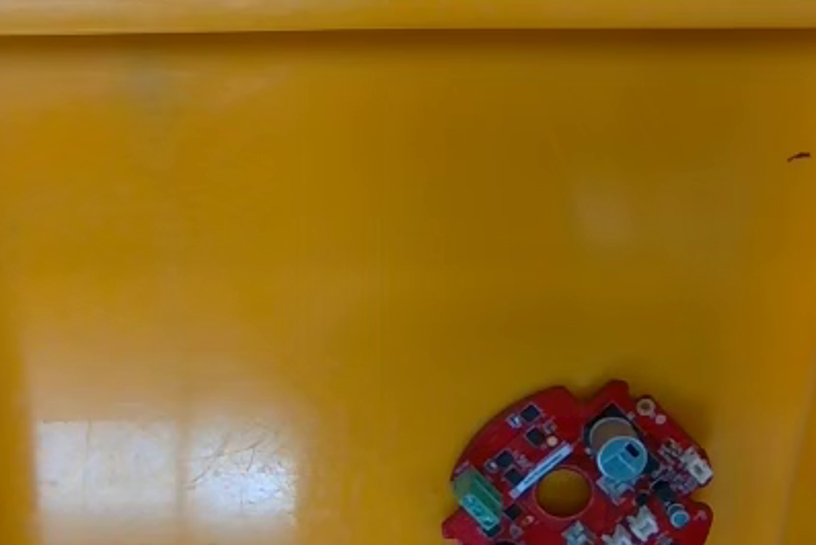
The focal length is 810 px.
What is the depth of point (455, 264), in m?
0.263
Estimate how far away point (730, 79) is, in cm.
24.6
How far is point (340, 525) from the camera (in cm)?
29.4
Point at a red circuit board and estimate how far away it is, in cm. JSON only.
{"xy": [638, 476], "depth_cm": 26.2}
